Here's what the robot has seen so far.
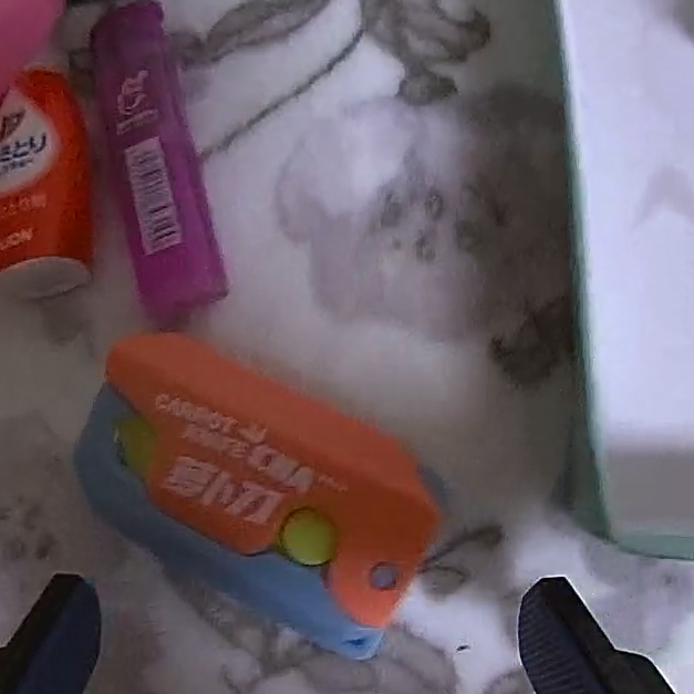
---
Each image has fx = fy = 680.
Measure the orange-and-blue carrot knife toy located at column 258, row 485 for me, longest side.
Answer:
6.8 centimetres.
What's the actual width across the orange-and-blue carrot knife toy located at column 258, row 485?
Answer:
4.0 centimetres.
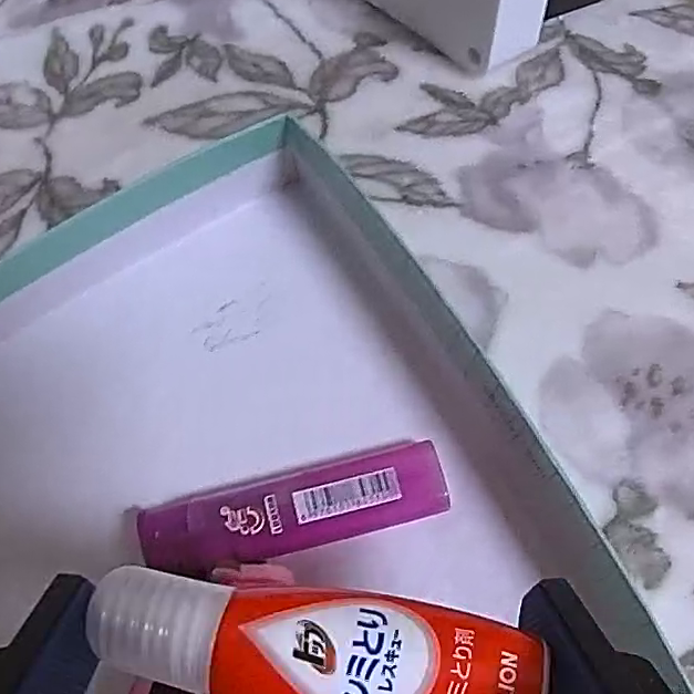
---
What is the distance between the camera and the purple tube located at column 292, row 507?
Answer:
16.9 centimetres.
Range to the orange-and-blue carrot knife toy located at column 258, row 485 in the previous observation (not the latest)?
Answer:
11.9 centimetres.
